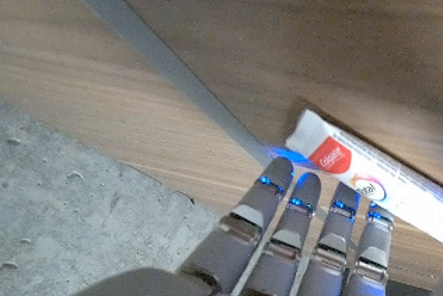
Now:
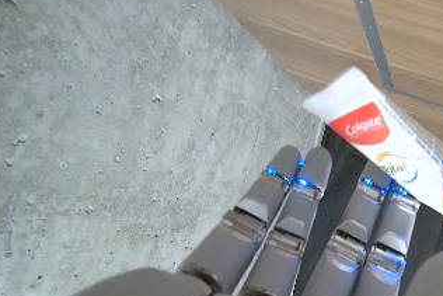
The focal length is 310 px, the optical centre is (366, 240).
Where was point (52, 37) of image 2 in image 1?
[46, 282]
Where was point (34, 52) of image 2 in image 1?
out of view
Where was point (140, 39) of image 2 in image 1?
[132, 258]
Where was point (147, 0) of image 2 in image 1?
[143, 226]
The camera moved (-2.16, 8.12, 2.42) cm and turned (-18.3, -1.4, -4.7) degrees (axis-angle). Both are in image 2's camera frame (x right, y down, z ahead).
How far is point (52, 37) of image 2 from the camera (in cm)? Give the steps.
In image 1: (46, 282)
Lens distortion: small, but non-square pixels can throw off triangulation
Depth by eye ≈ 27.1 cm
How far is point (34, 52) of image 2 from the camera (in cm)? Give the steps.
In image 1: out of view, so can't triangulate
Depth by eye ≈ 26.3 cm
